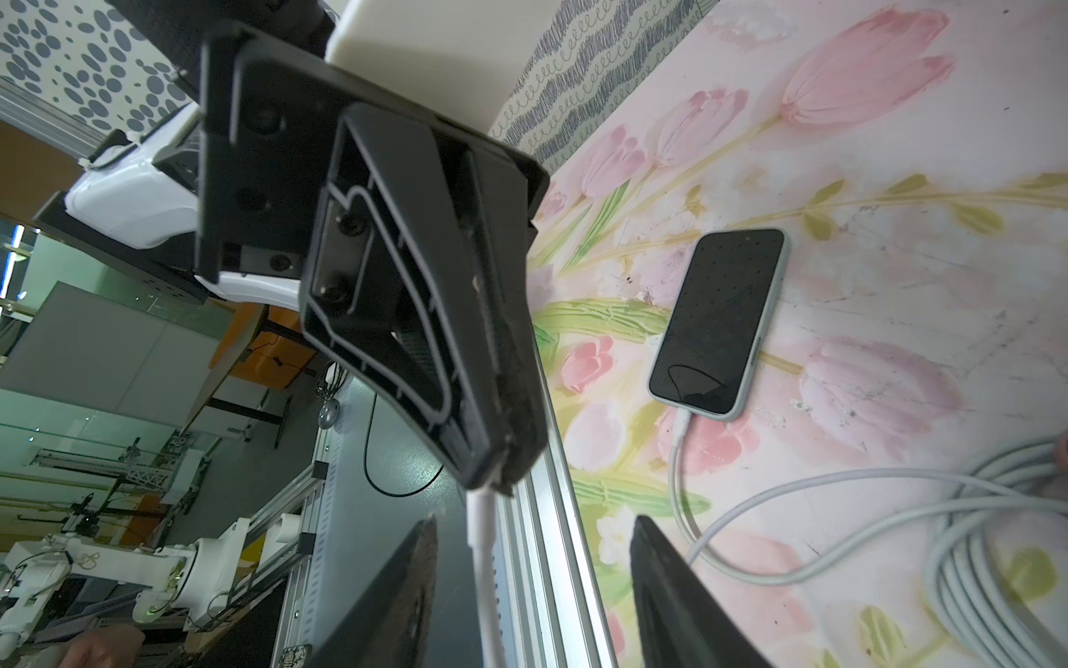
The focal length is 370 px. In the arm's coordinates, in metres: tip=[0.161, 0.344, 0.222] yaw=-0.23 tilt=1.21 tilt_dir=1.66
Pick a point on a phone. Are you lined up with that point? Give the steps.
Phone: at (721, 316)
Spot straight below the gripper: (531, 539)
Offset right in the image ≈ 0.033 m
Offset up in the image ≈ 0.167 m
Image right, in the arm's axes = (cos(yaw), sin(yaw)) = (cos(-0.23), sin(-0.23)) = (0.974, -0.228)
Image up, in the arm's axes = (-sin(yaw), cos(yaw)) = (0.228, 0.974)
Move = offset right × image right + offset up × image up = 0.033 × (0.974, -0.228) + 0.167 × (0.228, 0.974) = (0.070, 0.155) m
Target = tip + move = (0.161, 0.344) + (0.070, 0.155) = (0.231, 0.499) m
Length of the move = √(0.070² + 0.155²) = 0.170 m
Lined up (within 0.02 m)? 0.170 ≥ 0.02, so no
